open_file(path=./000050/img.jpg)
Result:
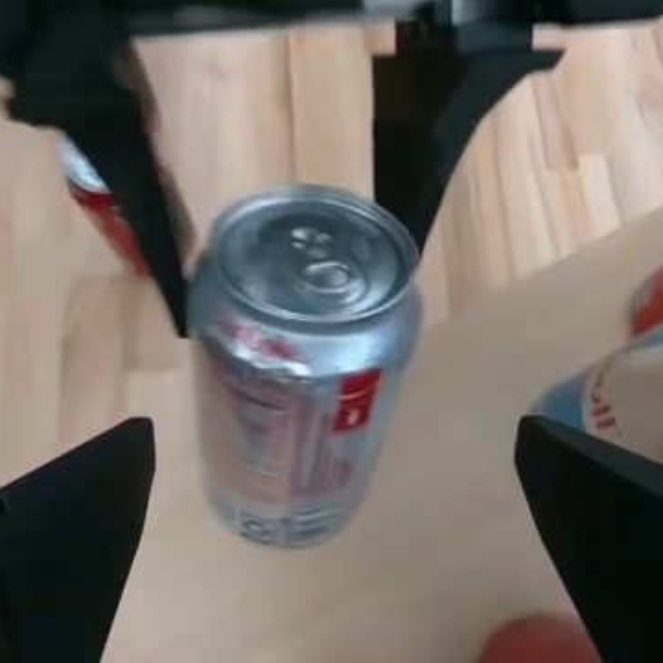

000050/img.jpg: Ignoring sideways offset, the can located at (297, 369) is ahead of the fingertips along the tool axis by 0.032 metres.
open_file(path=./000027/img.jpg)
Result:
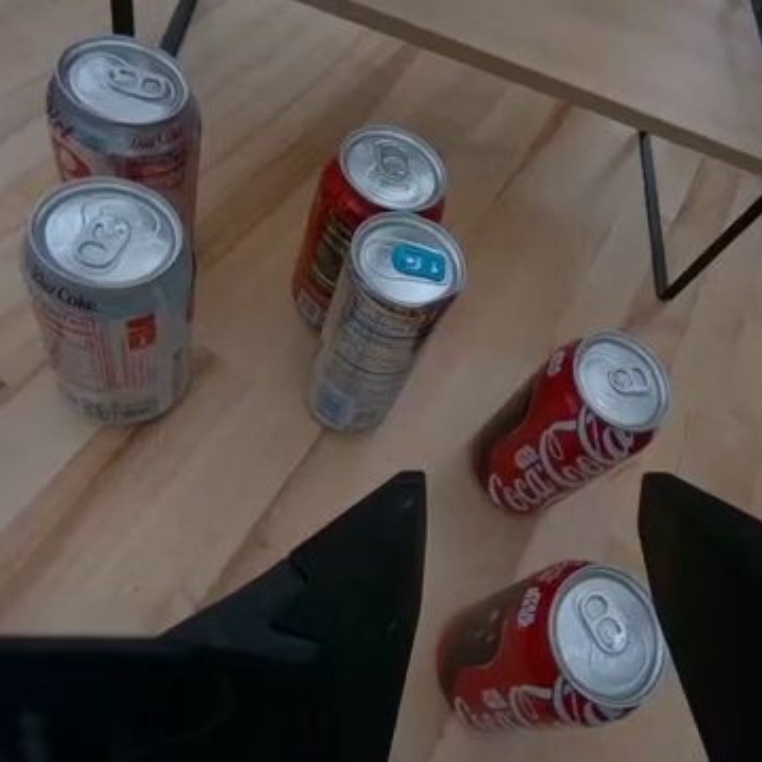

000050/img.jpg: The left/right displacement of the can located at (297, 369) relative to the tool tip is 0.008 metres to the left.
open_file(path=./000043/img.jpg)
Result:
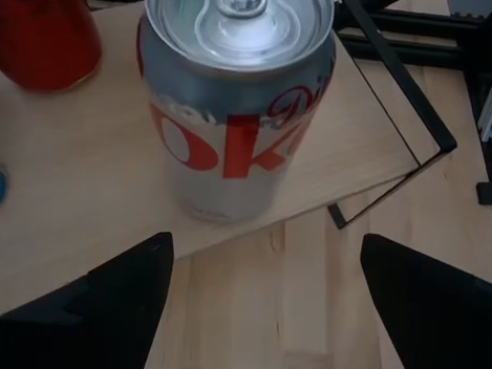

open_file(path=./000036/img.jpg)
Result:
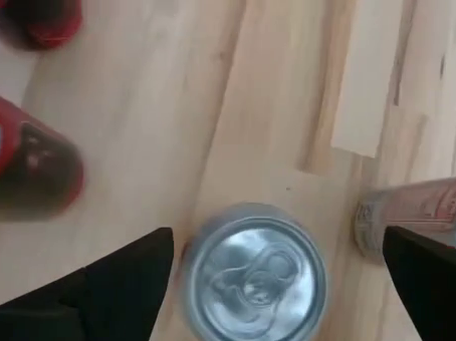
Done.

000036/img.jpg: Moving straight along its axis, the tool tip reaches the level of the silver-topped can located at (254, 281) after 0.005 metres.
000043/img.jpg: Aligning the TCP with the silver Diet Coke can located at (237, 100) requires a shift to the left.
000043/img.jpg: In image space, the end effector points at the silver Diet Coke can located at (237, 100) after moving up.
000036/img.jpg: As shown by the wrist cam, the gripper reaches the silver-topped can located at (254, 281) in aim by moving down.
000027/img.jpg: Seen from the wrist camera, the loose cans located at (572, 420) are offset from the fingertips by 0.036 metres to the right.
